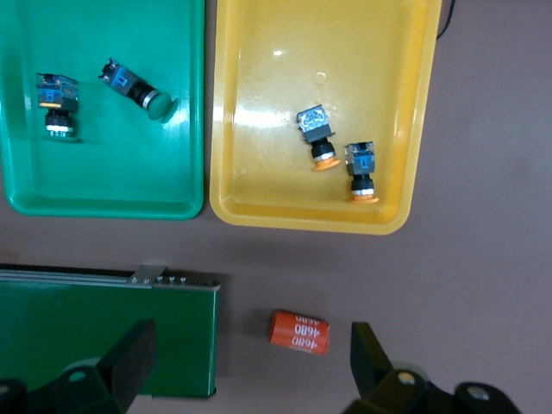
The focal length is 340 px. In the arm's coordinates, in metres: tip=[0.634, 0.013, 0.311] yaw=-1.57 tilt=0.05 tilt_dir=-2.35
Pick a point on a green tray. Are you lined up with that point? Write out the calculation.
Green tray: at (133, 166)
Where the gripper would land: (260, 222)
Offset right in the picture ≈ -0.171 m
Offset up in the picture ≈ 0.076 m
Picture right, in the arm's axes = (cos(yaw), sin(yaw)) = (cos(-1.57), sin(-1.57)) = (0.001, -1.000)
Picture up, in the arm's axes = (-sin(yaw), cos(yaw)) = (1.000, 0.001)
Move = offset right × picture right + offset up × picture up = -0.171 × (0.001, -1.000) + 0.076 × (1.000, 0.001) = (0.076, 0.171) m
New position = tip + move = (0.634, 0.013) + (0.076, 0.171) = (0.710, 0.184) m
Distance to move = √(0.076² + 0.171²) = 0.187 m
Lined up (within 0.02 m)? 0.187 ≥ 0.02, so no
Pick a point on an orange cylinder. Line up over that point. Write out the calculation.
Orange cylinder: at (294, 331)
Where the gripper would land: (260, 222)
Offset right in the picture ≈ 0.043 m
Offset up in the picture ≈ -0.153 m
Picture right, in the arm's axes = (cos(yaw), sin(yaw)) = (cos(-1.57), sin(-1.57)) = (0.001, -1.000)
Picture up, in the arm's axes = (-sin(yaw), cos(yaw)) = (1.000, 0.001)
Move = offset right × picture right + offset up × picture up = 0.043 × (0.001, -1.000) + (-0.153) × (1.000, 0.001) = (-0.153, -0.043) m
New position = tip + move = (0.634, 0.013) + (-0.153, -0.043) = (0.481, -0.030) m
Distance to move = √((-0.153)² + (-0.043)²) = 0.159 m
Lined up to begin with (within 0.02 m)? 0.159 ≥ 0.02, so no
